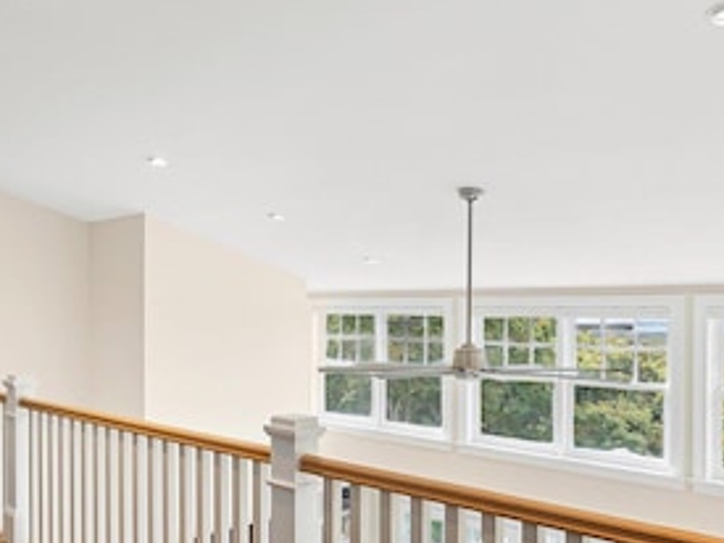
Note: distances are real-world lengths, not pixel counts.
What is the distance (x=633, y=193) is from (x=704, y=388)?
233 cm

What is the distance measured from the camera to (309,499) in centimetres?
243

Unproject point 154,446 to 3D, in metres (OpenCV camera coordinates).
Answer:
(-0.89, 0.75, 3.12)

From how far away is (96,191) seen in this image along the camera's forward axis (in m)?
5.76

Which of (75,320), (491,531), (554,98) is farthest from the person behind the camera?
(75,320)

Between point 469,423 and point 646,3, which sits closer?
point 646,3

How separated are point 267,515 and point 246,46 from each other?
2085 mm

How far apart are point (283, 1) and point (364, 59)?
556 mm

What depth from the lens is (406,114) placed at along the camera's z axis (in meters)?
4.09

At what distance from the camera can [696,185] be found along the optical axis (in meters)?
4.58

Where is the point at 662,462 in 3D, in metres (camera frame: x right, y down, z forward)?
(2.26, 1.52, 6.51)

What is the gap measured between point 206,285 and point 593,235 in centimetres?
314

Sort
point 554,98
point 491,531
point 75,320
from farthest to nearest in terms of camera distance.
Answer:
1. point 75,320
2. point 554,98
3. point 491,531

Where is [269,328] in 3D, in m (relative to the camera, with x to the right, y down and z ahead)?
(-0.95, 0.57, 7.58)

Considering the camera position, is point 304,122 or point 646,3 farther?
point 304,122

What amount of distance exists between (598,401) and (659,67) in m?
4.03

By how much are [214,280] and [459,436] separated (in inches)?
107

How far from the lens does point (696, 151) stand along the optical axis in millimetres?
4173

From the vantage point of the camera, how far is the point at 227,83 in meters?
3.89

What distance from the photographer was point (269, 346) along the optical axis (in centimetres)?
755

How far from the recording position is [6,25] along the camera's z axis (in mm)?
3441

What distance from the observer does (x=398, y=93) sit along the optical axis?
388 centimetres

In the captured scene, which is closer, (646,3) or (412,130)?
(646,3)
